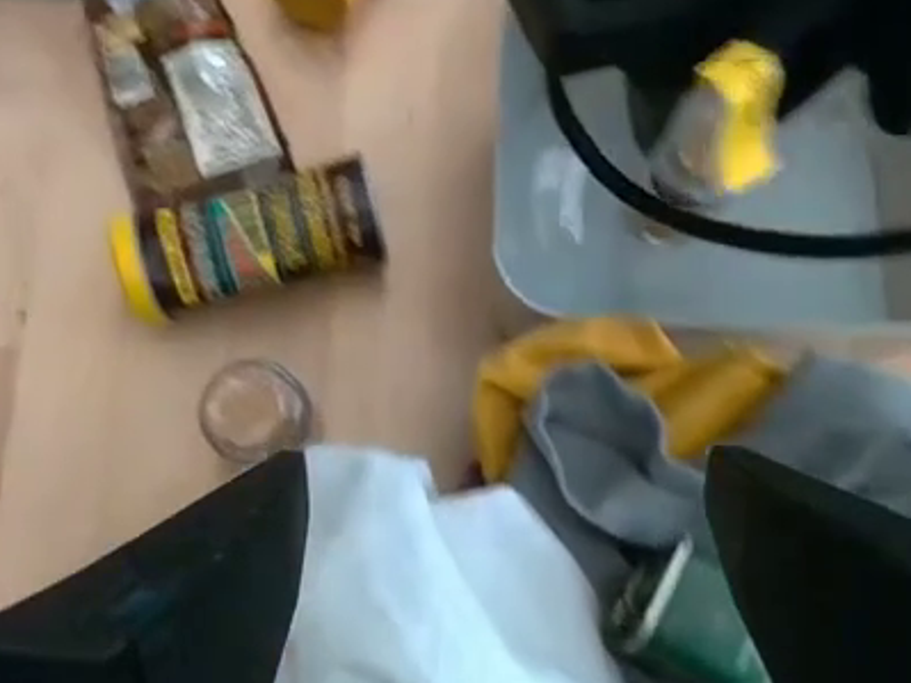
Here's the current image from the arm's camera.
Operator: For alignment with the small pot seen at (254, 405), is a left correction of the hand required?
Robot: Yep
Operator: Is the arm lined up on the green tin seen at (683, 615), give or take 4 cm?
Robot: Nope
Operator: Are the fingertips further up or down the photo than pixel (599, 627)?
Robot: Up
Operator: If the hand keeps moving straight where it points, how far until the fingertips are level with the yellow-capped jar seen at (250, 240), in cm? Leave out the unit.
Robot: 20.2
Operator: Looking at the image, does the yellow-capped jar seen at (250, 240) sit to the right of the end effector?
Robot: Nope
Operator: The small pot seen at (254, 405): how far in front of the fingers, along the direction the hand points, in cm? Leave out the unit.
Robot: 15.4
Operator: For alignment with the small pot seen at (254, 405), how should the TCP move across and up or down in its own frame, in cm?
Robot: left by 7.5 / down by 5.5
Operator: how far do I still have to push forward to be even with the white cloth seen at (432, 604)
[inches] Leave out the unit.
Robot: 2.3
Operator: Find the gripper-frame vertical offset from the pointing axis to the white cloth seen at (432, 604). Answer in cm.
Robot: down by 6.8
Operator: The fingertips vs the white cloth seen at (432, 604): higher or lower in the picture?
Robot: Higher
